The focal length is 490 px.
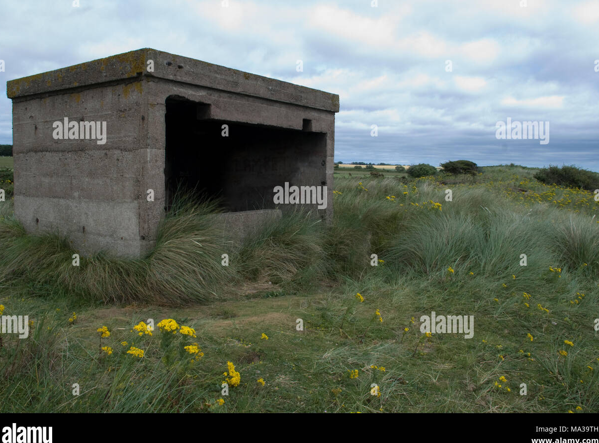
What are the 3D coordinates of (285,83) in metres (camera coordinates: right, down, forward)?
(-0.20, -2.02, 7.14)

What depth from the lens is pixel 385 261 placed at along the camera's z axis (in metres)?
7.29

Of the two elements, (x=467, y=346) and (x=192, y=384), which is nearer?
(x=192, y=384)

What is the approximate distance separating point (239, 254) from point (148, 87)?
2.35 meters

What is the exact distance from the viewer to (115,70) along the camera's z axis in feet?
17.8

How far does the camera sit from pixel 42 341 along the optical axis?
3124mm

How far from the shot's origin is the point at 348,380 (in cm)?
345

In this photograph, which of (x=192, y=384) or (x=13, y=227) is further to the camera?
(x=13, y=227)

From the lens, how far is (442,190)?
36.7ft

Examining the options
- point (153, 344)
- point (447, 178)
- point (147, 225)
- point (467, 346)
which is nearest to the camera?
point (153, 344)

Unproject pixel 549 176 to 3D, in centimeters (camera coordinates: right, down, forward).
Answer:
(1095, -197, 2135)

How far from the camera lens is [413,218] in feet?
27.0

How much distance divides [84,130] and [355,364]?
170 inches

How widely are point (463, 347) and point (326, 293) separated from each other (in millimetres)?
2035

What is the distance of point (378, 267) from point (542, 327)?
2.56m

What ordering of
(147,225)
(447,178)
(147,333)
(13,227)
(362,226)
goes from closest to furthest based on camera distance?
(147,333) → (147,225) → (13,227) → (362,226) → (447,178)

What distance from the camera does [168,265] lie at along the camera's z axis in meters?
5.25

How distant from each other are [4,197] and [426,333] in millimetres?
9606

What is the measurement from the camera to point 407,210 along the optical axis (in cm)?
867

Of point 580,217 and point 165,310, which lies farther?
point 580,217

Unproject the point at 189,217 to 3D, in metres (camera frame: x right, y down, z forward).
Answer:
(-1.31, -0.05, 5.77)

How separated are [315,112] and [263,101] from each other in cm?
117

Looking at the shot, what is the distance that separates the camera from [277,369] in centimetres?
357
